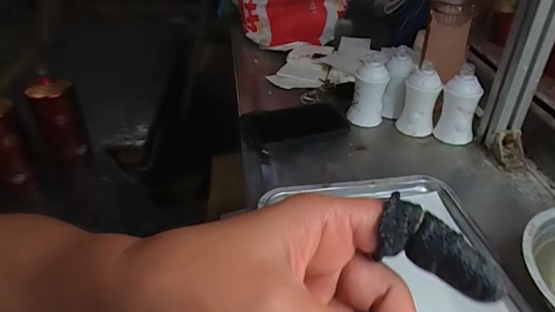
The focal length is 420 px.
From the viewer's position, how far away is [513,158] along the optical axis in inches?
24.92

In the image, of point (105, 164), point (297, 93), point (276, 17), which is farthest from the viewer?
point (276, 17)

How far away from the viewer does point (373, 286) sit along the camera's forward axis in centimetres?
17.8

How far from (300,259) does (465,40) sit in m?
0.643

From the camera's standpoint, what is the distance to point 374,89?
68.8 cm

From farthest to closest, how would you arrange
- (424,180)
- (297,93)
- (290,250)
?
(297,93)
(424,180)
(290,250)

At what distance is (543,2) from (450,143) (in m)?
0.233

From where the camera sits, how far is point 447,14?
0.675 meters

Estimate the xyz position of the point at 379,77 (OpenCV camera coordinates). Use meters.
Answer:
(0.164, -0.126, 0.676)

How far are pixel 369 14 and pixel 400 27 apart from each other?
0.288 m

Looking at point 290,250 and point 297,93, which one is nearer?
point 290,250

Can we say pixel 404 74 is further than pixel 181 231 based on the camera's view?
Yes

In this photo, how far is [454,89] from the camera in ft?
2.130

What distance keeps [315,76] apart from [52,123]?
20.43 inches

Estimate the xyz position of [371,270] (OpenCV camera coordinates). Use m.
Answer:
(0.041, 0.049, 0.180)

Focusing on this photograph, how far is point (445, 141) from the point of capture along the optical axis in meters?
0.675

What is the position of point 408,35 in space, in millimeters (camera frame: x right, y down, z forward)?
(317, -291, 1018)

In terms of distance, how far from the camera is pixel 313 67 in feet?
2.897

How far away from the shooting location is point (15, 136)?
0.808 m

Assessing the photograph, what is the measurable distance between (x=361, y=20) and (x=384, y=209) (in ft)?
3.894

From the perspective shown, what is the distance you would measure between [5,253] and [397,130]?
59.4 centimetres

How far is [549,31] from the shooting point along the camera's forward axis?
1.797 ft

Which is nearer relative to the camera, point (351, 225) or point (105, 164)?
point (351, 225)
